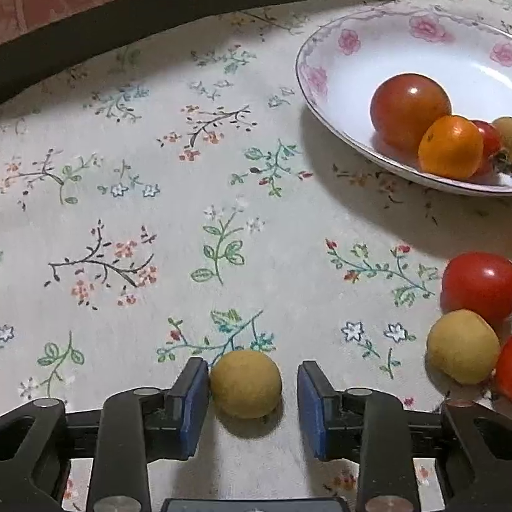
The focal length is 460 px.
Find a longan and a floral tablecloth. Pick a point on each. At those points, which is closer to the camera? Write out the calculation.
Longan: at (245, 383), depth: about 15.3 cm
Floral tablecloth: at (73, 194), depth: about 24.0 cm
Compare the depths: 15.3 < 24.0
Answer: longan
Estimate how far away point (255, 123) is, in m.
0.264
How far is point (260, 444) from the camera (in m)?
0.160
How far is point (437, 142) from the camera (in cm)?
19.0
